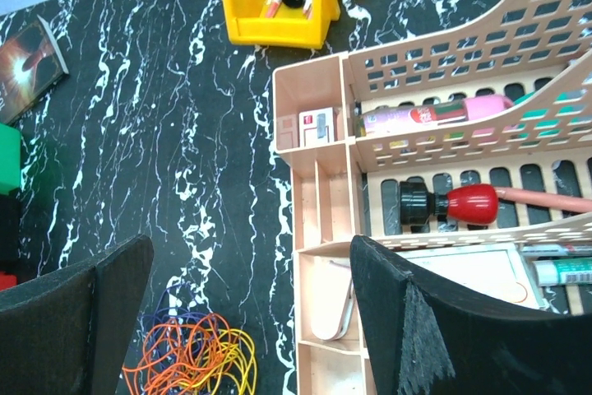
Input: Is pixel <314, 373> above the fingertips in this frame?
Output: No.
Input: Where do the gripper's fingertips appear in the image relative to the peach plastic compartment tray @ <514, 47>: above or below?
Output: Below.
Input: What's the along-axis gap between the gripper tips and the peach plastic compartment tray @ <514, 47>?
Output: 203 millimeters.
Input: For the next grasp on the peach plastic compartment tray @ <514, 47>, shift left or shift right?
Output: Right.
